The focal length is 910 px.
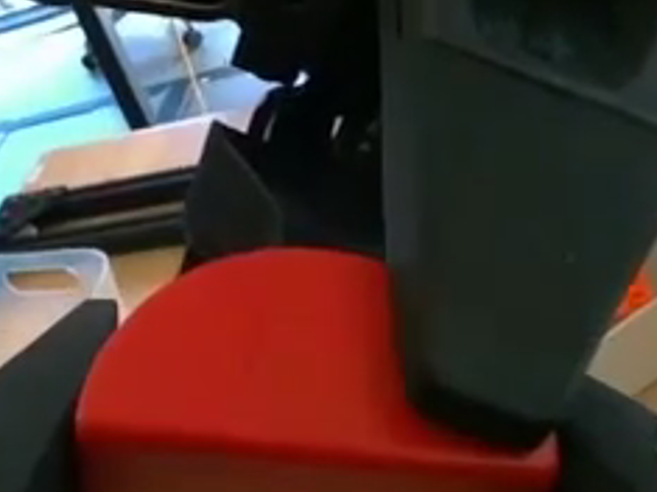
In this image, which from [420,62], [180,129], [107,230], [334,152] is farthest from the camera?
[180,129]

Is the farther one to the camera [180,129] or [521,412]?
[180,129]

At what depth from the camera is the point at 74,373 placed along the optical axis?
3.23 inches

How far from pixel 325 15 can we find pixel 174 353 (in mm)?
109

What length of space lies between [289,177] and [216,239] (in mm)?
25

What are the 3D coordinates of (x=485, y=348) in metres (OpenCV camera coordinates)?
(0.013, 0.009, 0.082)

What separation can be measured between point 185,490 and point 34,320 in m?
0.58

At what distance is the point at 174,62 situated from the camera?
302.7cm

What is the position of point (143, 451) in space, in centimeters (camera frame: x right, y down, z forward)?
(-1.6, 1.7, 7.6)

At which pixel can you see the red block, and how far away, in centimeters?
[264,423], 7.8 centimeters

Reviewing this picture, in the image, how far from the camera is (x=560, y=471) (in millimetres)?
78

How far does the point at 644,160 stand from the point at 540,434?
3.5 cm

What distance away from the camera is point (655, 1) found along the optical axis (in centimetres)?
11.7

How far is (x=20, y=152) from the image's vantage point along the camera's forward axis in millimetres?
2882

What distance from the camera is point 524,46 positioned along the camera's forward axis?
105 millimetres

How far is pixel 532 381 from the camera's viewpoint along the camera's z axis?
81 millimetres

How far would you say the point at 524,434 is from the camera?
7.9 centimetres

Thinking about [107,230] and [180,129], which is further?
[180,129]
